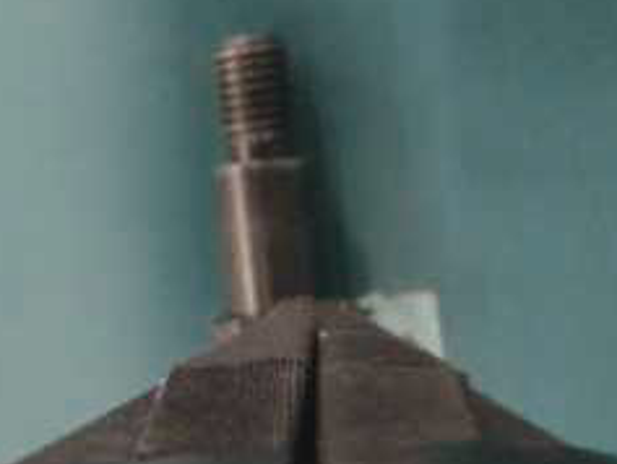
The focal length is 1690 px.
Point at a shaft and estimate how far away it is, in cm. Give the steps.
Pixel: (259, 183)
Edge pixels: (219, 177), (302, 172)
Size in pixels = √((302 − 219)² + (177 − 172)²) = 83 px
True size ≈ 1.3 cm
Depth = focal length × true size / size in pixels = 1690 × 1.3 / 83 = 26.5 cm
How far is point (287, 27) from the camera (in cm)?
26.0
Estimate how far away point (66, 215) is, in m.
0.263
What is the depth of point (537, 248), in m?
0.265
